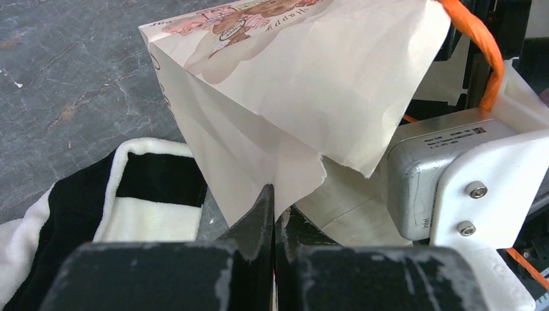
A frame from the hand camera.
**Question:** How far does the camera sit from the surface at (x=58, y=240)? Roughly is fine.
**Answer:** 259 mm.

**Question:** How far does the camera sit from the surface at (x=398, y=81)? Roughly is fine.
**Answer:** 87 mm.

**Question:** How far does the camera sit from the bag seen at (x=285, y=109)? Roughly is fine.
**Answer:** 111 mm.

